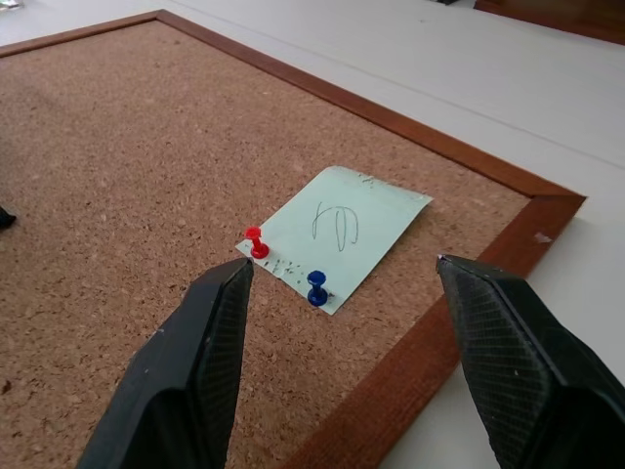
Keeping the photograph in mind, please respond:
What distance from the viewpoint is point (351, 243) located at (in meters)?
0.158

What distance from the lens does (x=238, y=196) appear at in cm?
18.0

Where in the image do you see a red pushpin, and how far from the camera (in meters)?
(256, 242), 0.151 meters

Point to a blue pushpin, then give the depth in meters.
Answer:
[317,289], 0.139 meters

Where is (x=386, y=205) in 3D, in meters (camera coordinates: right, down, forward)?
(0.036, -0.013, 0.174)

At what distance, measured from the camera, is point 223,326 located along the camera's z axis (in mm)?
73

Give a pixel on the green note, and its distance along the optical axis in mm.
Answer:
(337, 234), 161 mm

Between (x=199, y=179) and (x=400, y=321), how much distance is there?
117 mm

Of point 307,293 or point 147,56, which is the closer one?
point 307,293

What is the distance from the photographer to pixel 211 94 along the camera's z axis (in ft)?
0.831

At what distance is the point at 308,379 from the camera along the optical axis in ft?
0.391

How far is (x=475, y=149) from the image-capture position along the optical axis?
0.678 feet

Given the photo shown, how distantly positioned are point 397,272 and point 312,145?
0.311 feet

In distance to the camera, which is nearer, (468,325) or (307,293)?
(468,325)

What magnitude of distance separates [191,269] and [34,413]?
0.065 metres

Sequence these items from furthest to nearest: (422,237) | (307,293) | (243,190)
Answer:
(243,190)
(422,237)
(307,293)

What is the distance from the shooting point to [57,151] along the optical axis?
205 millimetres

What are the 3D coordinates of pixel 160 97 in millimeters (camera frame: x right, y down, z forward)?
(-97, -90, 250)

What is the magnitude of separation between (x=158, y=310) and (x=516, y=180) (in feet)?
0.567

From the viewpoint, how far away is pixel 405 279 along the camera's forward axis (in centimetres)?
14.7
